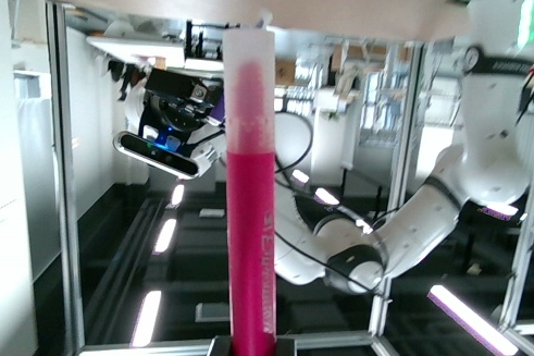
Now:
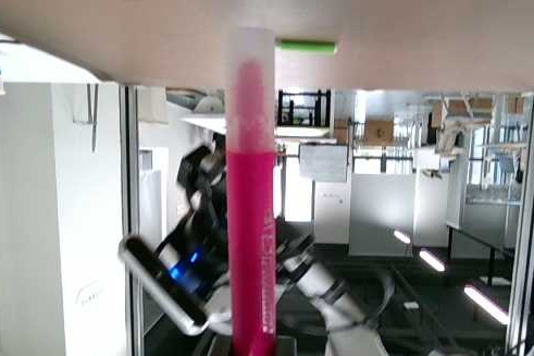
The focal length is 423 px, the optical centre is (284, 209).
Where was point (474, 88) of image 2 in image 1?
[371, 35]
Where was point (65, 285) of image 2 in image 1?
out of view
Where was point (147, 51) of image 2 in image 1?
out of view
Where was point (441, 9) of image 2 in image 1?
out of view
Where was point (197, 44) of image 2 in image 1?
out of view
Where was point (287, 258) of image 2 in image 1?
hidden
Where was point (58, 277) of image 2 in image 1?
out of view
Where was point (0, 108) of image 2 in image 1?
out of view
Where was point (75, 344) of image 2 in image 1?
out of view
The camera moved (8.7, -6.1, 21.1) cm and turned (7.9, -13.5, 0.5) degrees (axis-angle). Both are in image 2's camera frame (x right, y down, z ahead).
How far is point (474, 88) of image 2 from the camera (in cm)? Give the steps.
In image 1: (371, 35)
Lens distortion: small
Corrected for the turn = (371, 35) rotated by (-7.9, 13.5, -0.5) degrees = (474, 88)
Shift in x = 474 − 474 = 0 px, too small to triangulate
Depth ≈ 113.1 cm
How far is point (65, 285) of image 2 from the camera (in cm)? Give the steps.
In image 1: out of view, so can't triangulate
Depth ≈ 260.8 cm
